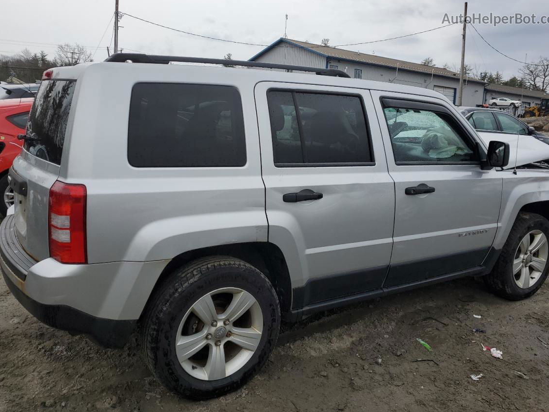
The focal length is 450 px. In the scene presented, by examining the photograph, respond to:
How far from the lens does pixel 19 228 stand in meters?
2.81

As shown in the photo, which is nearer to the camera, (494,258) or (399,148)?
(399,148)

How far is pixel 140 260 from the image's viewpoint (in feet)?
7.66

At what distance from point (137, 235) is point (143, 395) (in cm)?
108

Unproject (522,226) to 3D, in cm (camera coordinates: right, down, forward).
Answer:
(223, 19, 402)

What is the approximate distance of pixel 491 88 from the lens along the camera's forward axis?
53.4 meters

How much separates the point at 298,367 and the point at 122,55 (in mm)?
2272

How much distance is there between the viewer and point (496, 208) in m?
3.77

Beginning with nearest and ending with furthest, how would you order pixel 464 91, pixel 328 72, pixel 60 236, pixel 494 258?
pixel 60 236, pixel 328 72, pixel 494 258, pixel 464 91

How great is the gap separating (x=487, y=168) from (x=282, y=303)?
6.72 feet

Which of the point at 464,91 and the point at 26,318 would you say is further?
the point at 464,91

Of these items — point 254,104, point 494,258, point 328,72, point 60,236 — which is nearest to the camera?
point 60,236

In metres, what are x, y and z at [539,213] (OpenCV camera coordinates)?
(2.60, 0.08, 4.39)

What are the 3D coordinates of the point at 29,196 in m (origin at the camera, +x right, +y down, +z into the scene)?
(-1.37, -0.05, 2.59)

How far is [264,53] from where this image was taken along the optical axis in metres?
37.9

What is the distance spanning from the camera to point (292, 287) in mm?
2919

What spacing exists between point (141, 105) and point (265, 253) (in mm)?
1157

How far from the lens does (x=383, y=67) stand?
36075 mm

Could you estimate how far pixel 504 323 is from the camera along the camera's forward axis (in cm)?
380

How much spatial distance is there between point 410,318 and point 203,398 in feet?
6.47

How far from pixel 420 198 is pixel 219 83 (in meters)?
1.65

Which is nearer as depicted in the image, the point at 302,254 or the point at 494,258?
the point at 302,254

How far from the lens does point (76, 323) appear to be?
236 centimetres
